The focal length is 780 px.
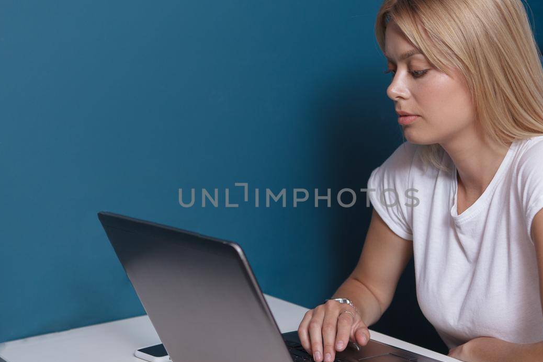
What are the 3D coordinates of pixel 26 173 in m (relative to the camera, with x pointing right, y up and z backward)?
(-0.42, 0.01, -1.36)

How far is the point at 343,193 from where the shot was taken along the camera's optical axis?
5.70 ft

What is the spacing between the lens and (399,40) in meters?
1.22

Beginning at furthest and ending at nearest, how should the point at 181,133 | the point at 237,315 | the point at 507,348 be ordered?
the point at 181,133, the point at 507,348, the point at 237,315

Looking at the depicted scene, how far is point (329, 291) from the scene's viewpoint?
1.76 metres

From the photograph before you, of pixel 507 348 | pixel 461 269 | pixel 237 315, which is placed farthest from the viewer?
pixel 461 269

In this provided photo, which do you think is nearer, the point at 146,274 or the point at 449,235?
the point at 146,274

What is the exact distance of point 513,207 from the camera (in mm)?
1162

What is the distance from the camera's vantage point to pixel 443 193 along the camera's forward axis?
4.32 ft

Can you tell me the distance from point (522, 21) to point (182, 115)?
646 millimetres

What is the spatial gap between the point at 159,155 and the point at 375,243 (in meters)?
0.44

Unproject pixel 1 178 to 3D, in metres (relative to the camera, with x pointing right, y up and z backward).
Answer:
(-0.46, 0.00, -1.34)

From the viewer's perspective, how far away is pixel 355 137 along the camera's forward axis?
174 cm

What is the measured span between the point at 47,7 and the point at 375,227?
27.6 inches

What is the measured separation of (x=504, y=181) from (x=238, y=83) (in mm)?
599

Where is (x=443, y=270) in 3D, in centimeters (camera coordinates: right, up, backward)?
(29, -15, -128)

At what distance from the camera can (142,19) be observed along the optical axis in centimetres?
144

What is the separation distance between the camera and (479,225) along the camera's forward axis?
122 centimetres

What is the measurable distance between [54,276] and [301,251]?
1.78 ft

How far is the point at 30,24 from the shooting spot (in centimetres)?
133

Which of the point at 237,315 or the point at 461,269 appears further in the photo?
the point at 461,269

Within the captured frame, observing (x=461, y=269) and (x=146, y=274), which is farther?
(x=461, y=269)

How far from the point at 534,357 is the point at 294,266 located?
76cm
